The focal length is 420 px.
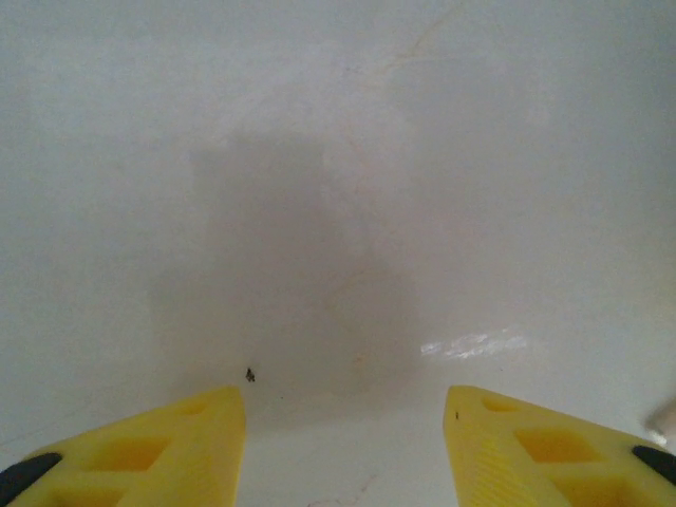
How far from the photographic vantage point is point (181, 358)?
10.2 cm

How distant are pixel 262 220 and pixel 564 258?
85 mm

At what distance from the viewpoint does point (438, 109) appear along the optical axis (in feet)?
0.34

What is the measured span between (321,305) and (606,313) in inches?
3.40

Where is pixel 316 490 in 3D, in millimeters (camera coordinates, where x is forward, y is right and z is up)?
(115, -6, -67)

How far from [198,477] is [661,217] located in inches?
5.42

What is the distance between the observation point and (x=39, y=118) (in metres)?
0.09

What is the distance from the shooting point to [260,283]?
0.336 ft

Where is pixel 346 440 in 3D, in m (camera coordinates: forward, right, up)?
(0.114, 0.002, -0.052)

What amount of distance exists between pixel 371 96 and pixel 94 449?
90mm

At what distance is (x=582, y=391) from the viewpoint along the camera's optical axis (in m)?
0.13

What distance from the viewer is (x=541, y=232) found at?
0.11 meters

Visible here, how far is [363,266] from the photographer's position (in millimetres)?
107

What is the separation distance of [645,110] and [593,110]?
0.02 metres

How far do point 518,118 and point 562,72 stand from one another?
17mm

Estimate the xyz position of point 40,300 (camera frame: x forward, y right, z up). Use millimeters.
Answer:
(94, -68, -11)

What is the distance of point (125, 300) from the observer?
9.7 cm

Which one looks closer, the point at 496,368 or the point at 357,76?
the point at 357,76

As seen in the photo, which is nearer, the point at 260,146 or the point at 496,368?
the point at 260,146

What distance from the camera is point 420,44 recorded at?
100 millimetres
